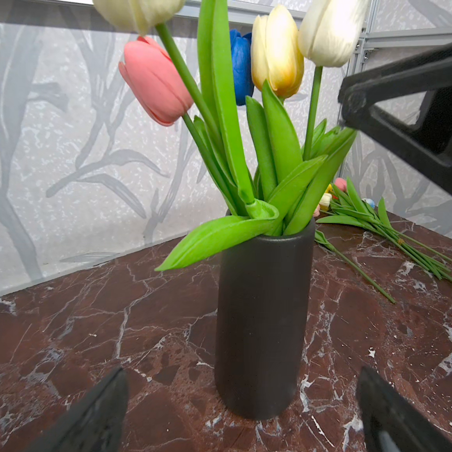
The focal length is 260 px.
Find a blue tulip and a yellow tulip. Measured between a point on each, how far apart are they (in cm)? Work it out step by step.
Blue tulip: pixel (239, 41), depth ~ 17.5 cm
Yellow tulip: pixel (275, 54), depth ~ 15.9 cm
Offset in the image plane ~ 2.9 cm
Depth offset = 17.5 - 15.9 = 1.6 cm
Straight-line distance = sqrt(offset in the image plane**2 + depth offset**2) = sqrt(2.9**2 + 1.6**2) = 3.3 cm
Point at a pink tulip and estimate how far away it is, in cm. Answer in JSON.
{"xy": [151, 75], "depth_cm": 15.4}
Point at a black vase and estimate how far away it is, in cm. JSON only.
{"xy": [265, 267], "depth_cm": 19.3}
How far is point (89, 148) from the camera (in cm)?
45.3
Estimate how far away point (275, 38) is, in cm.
15.9
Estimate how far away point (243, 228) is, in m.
0.168
